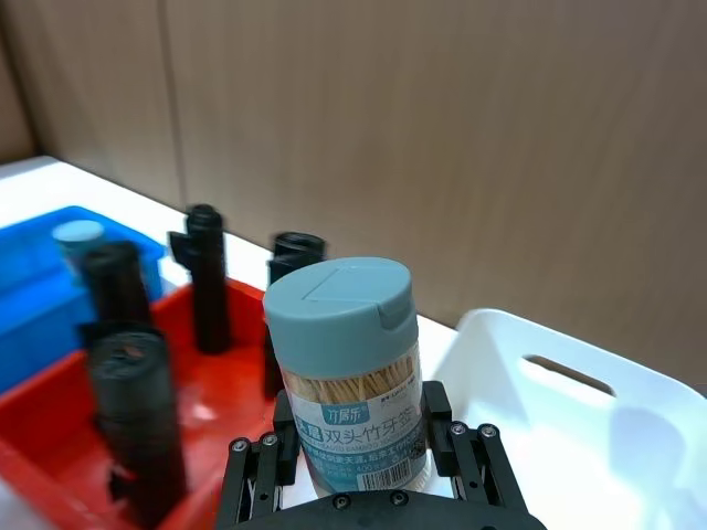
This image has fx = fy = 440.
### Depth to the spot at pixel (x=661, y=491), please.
0.338 m.

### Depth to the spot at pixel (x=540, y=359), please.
0.493 m.

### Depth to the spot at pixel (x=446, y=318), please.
0.541 m.

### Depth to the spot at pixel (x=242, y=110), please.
0.557 m.

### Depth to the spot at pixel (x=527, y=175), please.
0.416 m.

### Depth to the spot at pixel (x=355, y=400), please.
0.119 m.

